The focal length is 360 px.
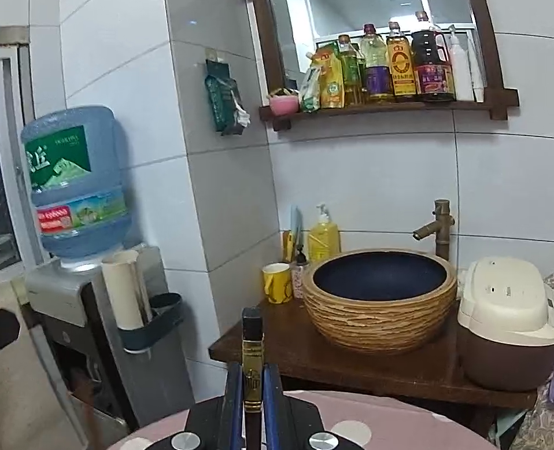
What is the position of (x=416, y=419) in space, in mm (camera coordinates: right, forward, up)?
(251, 519, -327)

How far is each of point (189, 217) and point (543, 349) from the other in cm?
82.1

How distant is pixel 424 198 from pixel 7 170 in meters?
1.237

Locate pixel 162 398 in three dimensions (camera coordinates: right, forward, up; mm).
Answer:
(-336, 920, -504)

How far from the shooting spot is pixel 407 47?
32.10 inches

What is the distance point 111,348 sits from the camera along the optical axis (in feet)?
2.522

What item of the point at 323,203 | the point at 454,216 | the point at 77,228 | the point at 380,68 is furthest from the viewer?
the point at 323,203

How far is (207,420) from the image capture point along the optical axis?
0.272 feet

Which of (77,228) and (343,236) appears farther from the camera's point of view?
(343,236)

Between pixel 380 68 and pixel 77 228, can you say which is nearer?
pixel 77 228

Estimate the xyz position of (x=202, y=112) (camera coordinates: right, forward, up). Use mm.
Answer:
(-184, 870, 293)

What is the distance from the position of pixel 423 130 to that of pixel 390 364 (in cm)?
64.0

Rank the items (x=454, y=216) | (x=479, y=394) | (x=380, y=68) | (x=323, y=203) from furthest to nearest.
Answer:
(x=323, y=203) > (x=454, y=216) > (x=380, y=68) > (x=479, y=394)

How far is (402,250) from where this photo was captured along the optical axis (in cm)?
96.2

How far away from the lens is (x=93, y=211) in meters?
0.778

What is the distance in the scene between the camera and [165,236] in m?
0.920

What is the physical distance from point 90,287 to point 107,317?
3.57 inches

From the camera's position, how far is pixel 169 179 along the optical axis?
862 mm

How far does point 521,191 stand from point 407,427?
72.8 cm

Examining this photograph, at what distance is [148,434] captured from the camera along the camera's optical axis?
1.785ft

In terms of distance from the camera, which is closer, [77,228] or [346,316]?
[346,316]

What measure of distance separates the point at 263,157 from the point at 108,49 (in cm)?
59.6

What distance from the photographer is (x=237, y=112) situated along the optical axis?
89.7 centimetres
